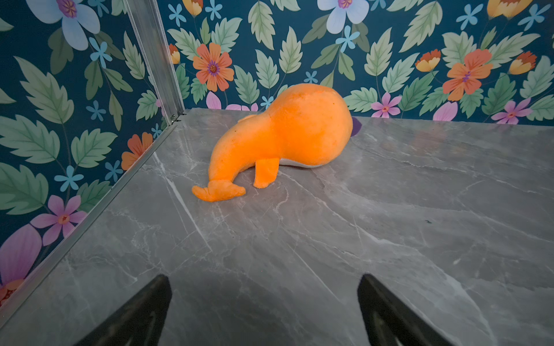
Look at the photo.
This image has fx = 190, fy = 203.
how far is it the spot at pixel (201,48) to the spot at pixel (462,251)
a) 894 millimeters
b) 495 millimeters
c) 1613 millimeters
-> b) 495 millimeters
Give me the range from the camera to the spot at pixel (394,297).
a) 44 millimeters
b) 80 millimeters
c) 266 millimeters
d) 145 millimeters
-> b) 80 millimeters
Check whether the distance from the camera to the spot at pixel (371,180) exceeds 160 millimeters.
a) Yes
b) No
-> a) Yes
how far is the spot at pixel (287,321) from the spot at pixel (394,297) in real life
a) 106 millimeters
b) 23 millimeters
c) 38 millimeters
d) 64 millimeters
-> a) 106 millimeters
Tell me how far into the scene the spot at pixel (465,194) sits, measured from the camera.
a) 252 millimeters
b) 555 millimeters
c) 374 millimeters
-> a) 252 millimeters
